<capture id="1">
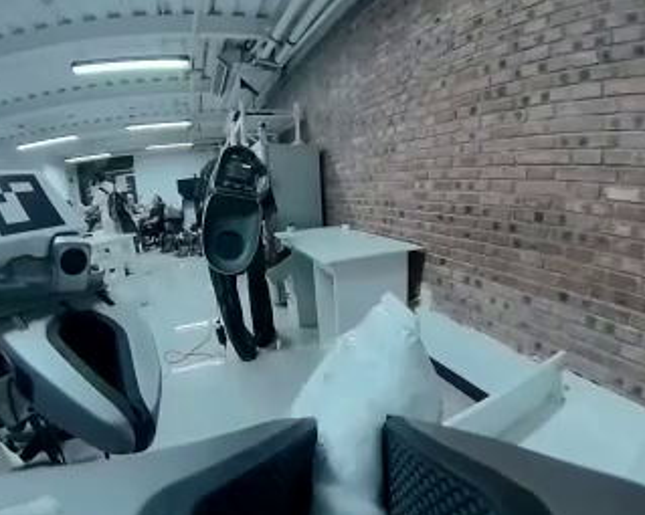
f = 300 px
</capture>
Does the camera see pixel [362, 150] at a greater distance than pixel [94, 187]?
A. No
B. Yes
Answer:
A. No
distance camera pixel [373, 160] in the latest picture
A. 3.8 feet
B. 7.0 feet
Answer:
B. 7.0 feet
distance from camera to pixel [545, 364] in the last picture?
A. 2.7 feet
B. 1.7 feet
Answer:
B. 1.7 feet
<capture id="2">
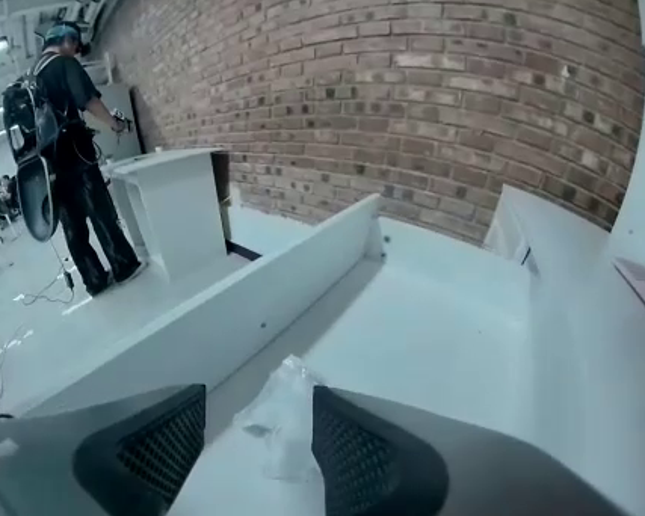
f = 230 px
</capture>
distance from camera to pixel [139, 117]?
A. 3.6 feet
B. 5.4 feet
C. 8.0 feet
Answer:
B. 5.4 feet
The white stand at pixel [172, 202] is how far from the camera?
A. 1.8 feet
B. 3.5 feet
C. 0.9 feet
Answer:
B. 3.5 feet
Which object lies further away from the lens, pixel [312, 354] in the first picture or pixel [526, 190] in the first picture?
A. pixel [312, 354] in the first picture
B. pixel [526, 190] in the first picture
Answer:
A. pixel [312, 354] in the first picture
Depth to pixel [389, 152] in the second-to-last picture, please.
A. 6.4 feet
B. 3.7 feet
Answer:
A. 6.4 feet
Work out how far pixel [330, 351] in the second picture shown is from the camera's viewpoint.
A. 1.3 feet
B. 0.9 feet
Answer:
B. 0.9 feet
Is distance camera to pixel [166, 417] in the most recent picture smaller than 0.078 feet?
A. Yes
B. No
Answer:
B. No
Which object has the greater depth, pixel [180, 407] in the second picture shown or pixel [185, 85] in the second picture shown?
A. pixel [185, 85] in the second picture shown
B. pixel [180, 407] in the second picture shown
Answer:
A. pixel [185, 85] in the second picture shown
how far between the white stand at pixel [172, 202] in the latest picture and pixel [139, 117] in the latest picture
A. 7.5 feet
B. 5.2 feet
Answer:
B. 5.2 feet
